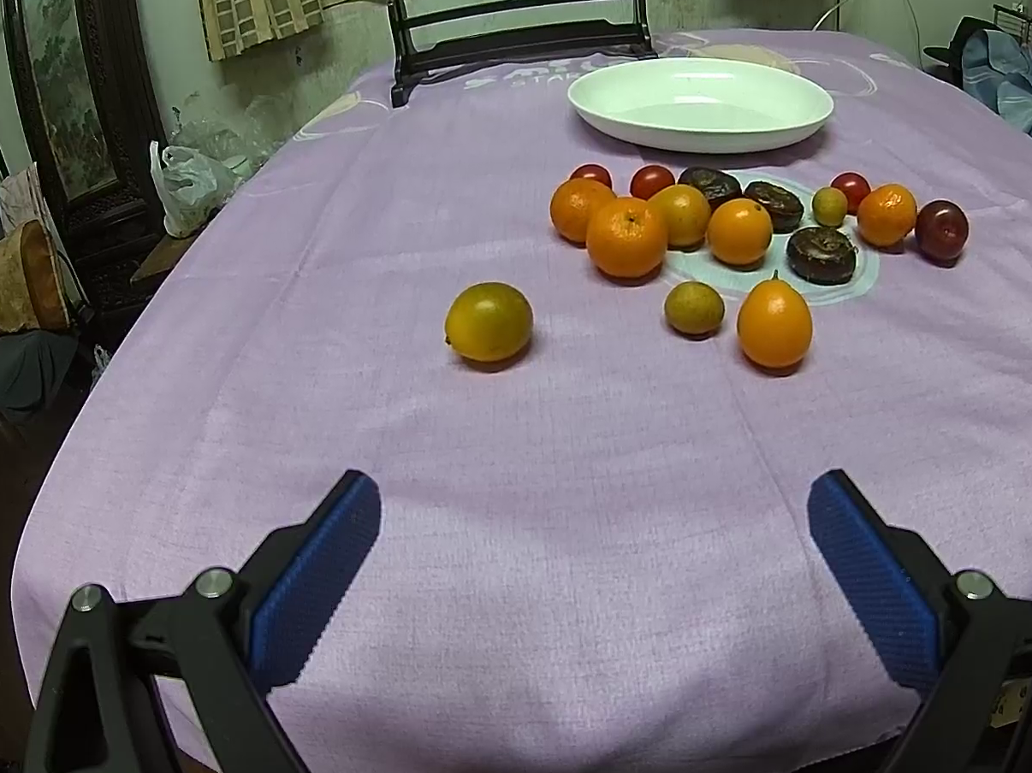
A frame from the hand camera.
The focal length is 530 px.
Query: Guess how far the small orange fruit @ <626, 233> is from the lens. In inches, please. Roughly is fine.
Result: Approx. 11 inches.
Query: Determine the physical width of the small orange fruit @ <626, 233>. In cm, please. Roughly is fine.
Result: Approx. 4 centimetres.
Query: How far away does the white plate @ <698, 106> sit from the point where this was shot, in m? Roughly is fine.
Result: Approx. 0.50 metres.
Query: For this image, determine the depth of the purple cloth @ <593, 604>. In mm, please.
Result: Approx. 152 millimetres.
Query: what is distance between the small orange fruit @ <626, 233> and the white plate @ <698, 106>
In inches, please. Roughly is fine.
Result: Approx. 12 inches.
